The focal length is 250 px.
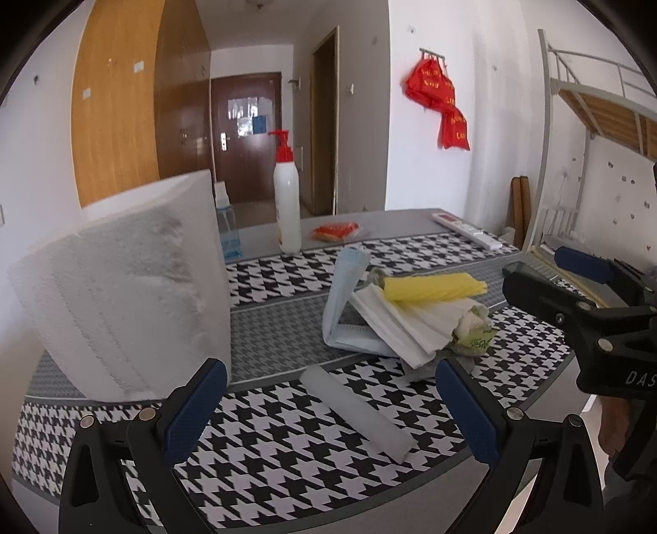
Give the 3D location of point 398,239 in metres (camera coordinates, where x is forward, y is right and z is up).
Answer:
(0.467, 0.130, 0.089)

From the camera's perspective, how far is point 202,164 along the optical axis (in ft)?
7.60

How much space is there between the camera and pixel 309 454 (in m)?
0.15

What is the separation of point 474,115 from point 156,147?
201.3cm

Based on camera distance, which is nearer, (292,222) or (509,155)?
(292,222)

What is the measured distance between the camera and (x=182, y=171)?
147.9 cm

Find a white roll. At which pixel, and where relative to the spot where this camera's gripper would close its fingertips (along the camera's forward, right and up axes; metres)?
(355,413), offset (0.044, 0.019, -0.062)

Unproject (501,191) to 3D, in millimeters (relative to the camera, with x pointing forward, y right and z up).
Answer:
(1704, 1469, 811)

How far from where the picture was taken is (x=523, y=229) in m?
1.85

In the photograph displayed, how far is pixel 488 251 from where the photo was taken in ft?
1.45

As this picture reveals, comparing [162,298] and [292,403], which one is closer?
[162,298]

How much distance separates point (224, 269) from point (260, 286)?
6.5 centimetres

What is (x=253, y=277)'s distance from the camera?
1.165ft

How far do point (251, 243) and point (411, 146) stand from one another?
129.3 centimetres

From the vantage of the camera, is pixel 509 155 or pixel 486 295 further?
pixel 509 155

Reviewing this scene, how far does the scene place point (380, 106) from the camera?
1.20 meters

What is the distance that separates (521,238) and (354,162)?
5.580ft

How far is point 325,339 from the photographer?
0.22 meters
